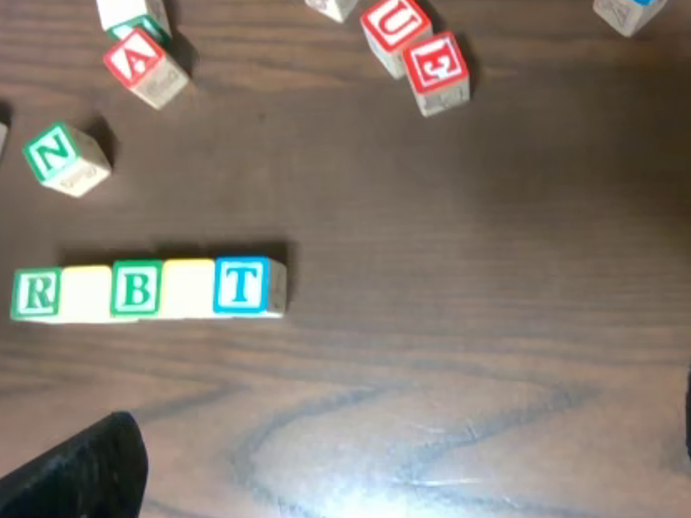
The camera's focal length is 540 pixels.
Point (348, 150) appears at a camera distance of 32.3 cm.
From where the picture was taken, point (541, 358) is about 27.8 cm away.
Along the camera's viewing axis, point (408, 433) is 28.9 cm out.
From the look of it, point (187, 250) is 33.7 cm from the camera.
The distance between the lens and point (218, 195) is 33.8 cm.
Point (313, 142) has a depth from the camera of 32.9 cm.
The direct distance between point (408, 433) and point (307, 273) works out to 10.5 cm.
